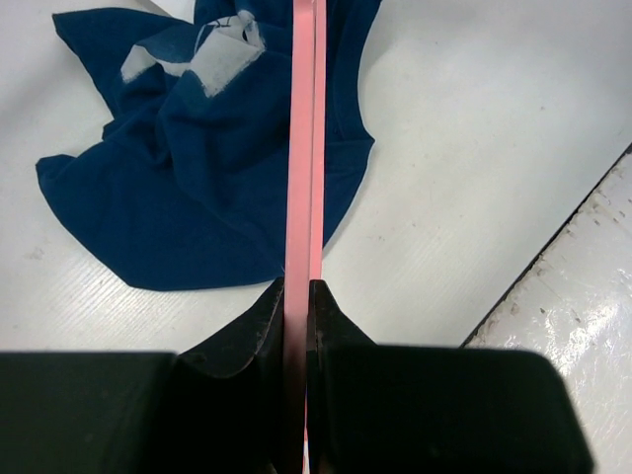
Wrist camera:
Estimate the distance that separates pixel <257, 25> and the t-shirt near <188, 188>. Reply in plain English. -> Pixel <257, 25> and the t-shirt near <188, 188> sit about 14 cm from each other.
How far back from the lens is pixel <439, 107>? Reply in plain English. -> The distance between the lens and pixel <439, 107> is 39 cm.
I need to know which is nearer the camera, pixel <496, 31> or pixel <149, 77>. Reply in plain English. -> From the camera's viewpoint, the closer of pixel <496, 31> and pixel <149, 77> is pixel <149, 77>.
Estimate how far from the lens the t-shirt near <188, 188> is. Reply in plain English. -> The t-shirt near <188, 188> lies at roughly 32 cm from the camera.
Which is closer to where the photo was taken from, pixel <278, 209> or pixel <387, 131>? Reply in plain English. -> Between pixel <387, 131> and pixel <278, 209>, the nearer to the camera turns out to be pixel <278, 209>.
Which of these two is further from the camera: pixel <510, 324>, pixel <257, 25>? Reply in plain English. -> Between pixel <510, 324> and pixel <257, 25>, the one lying at greater depth is pixel <510, 324>.
